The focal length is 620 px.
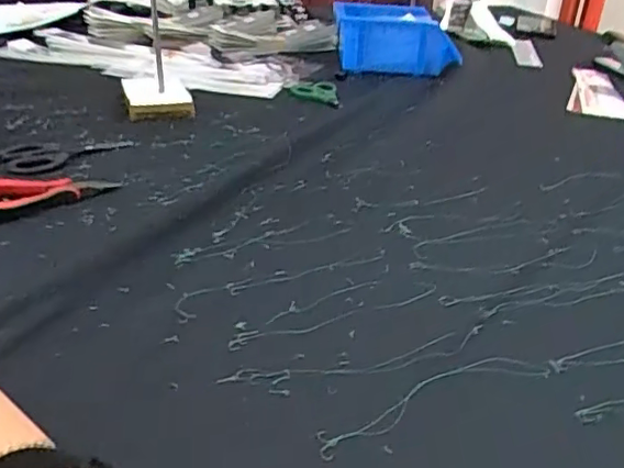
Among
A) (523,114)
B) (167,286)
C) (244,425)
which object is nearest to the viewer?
(244,425)

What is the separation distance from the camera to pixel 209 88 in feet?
2.73

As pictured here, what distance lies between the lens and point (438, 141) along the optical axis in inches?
26.89

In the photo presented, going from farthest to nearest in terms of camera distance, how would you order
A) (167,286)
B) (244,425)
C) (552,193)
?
(552,193) → (167,286) → (244,425)

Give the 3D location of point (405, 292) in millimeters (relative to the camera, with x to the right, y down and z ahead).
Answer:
(65, 41, 431)

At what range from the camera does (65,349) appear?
0.37 metres

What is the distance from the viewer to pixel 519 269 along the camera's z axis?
46.5cm

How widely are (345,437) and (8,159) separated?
422 millimetres

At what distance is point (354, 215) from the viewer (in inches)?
20.74

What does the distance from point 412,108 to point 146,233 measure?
39.9 centimetres

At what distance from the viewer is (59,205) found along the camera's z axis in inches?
20.05

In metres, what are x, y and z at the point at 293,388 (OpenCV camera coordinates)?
(-0.010, 0.086, 0.350)

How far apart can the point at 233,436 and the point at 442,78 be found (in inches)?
27.01

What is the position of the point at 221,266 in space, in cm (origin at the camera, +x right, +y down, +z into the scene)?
(-6.5, 2.3, 45.0)

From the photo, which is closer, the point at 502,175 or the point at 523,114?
the point at 502,175

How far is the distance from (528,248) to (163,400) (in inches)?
12.00

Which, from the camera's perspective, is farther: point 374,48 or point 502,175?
point 374,48

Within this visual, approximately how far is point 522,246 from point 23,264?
0.37 m

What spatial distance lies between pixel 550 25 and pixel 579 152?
0.67m

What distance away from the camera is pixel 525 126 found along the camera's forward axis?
73.1 cm

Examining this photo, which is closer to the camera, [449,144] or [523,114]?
[449,144]

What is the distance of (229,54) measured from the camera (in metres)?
0.90

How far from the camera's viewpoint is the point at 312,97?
0.79 m
